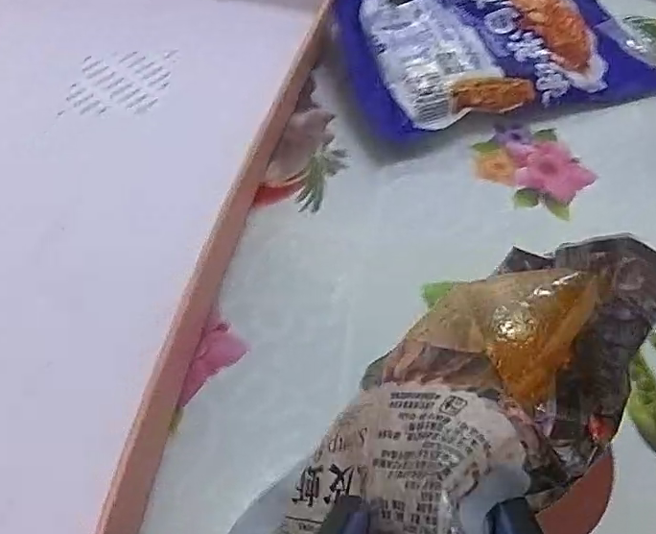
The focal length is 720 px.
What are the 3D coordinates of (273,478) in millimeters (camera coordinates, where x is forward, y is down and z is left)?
(210, 63, 17)

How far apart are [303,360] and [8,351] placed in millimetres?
103

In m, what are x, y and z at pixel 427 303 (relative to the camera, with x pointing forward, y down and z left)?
(0.257, 0.013, -0.036)

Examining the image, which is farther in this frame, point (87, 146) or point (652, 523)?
point (87, 146)

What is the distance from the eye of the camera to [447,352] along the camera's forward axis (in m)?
0.152

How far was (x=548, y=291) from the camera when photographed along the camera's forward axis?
15.2 cm

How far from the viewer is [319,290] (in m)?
0.257

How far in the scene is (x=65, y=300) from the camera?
9.64 inches

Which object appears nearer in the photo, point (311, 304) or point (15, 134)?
point (311, 304)

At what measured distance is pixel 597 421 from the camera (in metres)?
0.144

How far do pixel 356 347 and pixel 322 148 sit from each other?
0.102 m

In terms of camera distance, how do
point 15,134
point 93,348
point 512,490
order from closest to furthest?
point 512,490
point 93,348
point 15,134

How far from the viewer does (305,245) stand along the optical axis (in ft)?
0.888

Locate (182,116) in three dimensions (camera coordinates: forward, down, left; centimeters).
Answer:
(31.1, -6.7, 6.5)

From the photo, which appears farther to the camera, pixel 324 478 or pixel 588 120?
pixel 588 120

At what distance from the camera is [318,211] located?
0.283 m

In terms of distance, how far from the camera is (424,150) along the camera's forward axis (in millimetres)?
313

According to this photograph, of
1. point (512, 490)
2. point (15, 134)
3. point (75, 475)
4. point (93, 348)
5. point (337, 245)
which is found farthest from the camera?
point (15, 134)

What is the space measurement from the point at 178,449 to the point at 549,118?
235 millimetres

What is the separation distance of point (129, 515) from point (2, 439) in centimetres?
5.7

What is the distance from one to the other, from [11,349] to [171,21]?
0.202 meters

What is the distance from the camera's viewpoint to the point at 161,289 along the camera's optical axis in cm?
25.0

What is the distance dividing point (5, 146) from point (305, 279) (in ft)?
0.503
